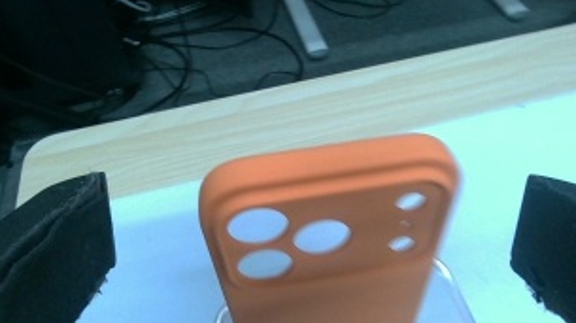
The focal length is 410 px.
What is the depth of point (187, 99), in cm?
133.2
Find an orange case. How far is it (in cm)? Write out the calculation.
Position in the image: (323, 261)
Edge pixels: (220, 279), (437, 247)
Size in the image = sqrt((437 - 220)**2 + (279 - 247)**2) = 219 px
Actual size ~ 7.0 cm
Depth = focal length * actual size / size in the image = 410 * 7.0 / 219 = 13.1 cm
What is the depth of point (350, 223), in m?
0.12
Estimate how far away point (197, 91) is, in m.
1.35
